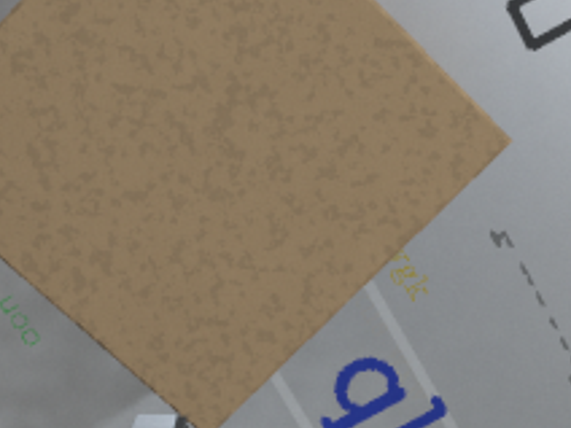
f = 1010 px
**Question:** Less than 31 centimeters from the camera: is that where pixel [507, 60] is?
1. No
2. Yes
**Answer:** 2

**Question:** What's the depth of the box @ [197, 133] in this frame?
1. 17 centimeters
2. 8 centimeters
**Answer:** 1

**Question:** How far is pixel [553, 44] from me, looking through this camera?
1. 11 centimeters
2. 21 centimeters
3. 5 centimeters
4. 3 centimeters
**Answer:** 2

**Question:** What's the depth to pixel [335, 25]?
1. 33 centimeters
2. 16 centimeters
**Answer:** 2

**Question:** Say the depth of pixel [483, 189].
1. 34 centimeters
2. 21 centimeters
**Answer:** 2

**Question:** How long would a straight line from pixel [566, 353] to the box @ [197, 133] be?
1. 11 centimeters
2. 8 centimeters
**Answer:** 1

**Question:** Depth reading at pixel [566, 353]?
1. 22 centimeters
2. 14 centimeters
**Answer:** 1

